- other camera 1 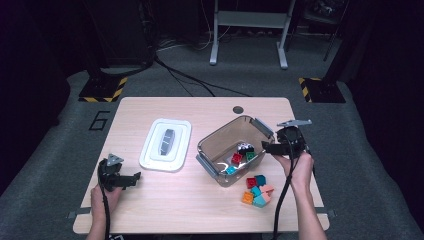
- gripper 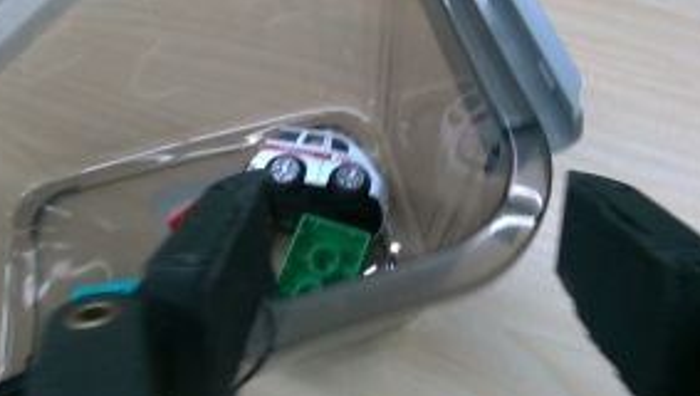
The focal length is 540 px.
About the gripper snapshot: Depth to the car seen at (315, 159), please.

The camera is 234 millimeters from the car seen at (315, 159).

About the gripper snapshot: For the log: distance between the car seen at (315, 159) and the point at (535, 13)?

Roughly 111 millimeters.

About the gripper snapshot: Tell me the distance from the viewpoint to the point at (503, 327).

Close to 242 millimeters.

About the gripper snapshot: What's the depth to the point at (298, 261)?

That's 235 millimeters.

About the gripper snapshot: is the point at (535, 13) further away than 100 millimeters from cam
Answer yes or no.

yes

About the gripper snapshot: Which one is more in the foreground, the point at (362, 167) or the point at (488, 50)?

Looks like the point at (488, 50).

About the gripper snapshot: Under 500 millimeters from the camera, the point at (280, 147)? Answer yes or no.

yes

